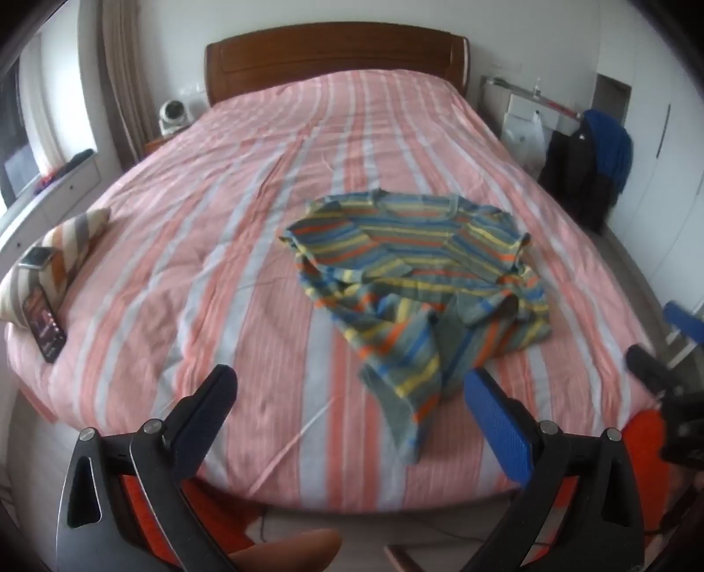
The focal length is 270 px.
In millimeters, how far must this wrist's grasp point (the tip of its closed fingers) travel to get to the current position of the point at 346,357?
164

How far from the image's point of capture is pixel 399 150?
2.304 ft

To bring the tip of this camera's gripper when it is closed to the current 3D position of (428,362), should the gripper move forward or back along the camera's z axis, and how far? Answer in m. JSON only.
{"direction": "forward", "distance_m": 0.115}

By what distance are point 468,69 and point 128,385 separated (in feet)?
6.88

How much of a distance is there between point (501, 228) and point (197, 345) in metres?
0.50

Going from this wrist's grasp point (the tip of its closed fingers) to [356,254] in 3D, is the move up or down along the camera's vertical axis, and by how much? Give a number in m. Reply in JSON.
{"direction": "up", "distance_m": 0.081}

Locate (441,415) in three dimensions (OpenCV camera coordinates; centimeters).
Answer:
(9.4, 12.7, 23.9)

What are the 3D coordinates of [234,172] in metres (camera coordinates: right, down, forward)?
(-0.292, -0.300, 0.615)

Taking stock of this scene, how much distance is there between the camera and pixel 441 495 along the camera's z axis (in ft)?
0.63

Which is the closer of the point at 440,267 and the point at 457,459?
the point at 457,459

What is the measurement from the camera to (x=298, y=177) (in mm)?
576

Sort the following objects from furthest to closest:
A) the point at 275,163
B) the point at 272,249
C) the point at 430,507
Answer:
the point at 275,163, the point at 272,249, the point at 430,507

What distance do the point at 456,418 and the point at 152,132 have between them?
282.1cm

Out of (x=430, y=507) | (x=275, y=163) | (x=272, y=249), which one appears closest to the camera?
(x=430, y=507)

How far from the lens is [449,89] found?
3.868ft

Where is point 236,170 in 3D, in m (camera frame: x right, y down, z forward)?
(-0.291, -0.310, 0.624)

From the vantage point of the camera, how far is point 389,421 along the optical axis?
22.5cm

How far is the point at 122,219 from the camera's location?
49.8 centimetres

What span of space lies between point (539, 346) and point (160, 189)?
0.89 metres

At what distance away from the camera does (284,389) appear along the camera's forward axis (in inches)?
10.35

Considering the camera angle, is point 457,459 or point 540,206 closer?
point 457,459

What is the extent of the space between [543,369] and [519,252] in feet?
0.68

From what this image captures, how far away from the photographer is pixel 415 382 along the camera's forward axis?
22.8 cm

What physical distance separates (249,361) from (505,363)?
0.28 m

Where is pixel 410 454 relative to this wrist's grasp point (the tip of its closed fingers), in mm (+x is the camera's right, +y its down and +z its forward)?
(56, 111, 71)

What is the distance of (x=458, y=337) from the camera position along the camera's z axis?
0.27 meters

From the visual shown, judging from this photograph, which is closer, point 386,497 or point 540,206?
point 386,497
